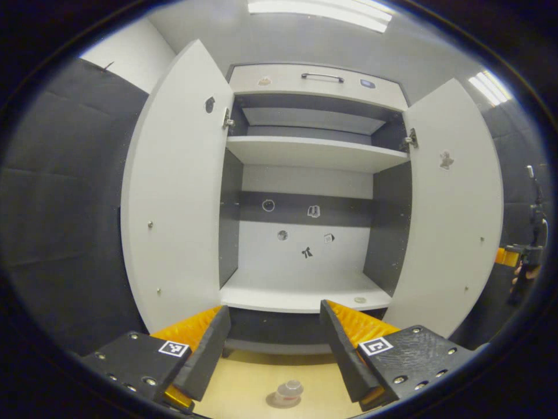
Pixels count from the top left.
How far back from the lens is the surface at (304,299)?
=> Roughly 49.0 centimeters from the viewpoint.
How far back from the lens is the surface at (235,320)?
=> Roughly 58.7 centimeters from the viewpoint.
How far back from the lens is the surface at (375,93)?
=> Roughly 40.6 centimeters from the viewpoint.
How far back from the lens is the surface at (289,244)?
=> Roughly 71.9 centimeters from the viewpoint.
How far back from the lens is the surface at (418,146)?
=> Roughly 37.0 centimeters from the viewpoint.
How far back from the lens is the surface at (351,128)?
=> Roughly 64.5 centimeters from the viewpoint.
